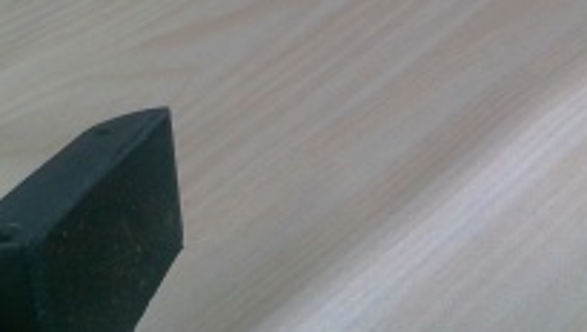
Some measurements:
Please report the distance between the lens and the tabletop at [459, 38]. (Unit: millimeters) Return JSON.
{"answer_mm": 161}
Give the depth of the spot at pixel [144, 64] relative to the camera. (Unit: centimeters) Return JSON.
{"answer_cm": 17.5}
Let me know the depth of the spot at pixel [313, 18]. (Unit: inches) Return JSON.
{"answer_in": 7.0}
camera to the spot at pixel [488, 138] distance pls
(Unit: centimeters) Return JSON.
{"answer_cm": 13.9}
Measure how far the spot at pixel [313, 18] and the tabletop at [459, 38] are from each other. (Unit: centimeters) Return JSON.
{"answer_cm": 4.3}
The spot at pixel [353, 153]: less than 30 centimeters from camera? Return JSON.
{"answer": true}
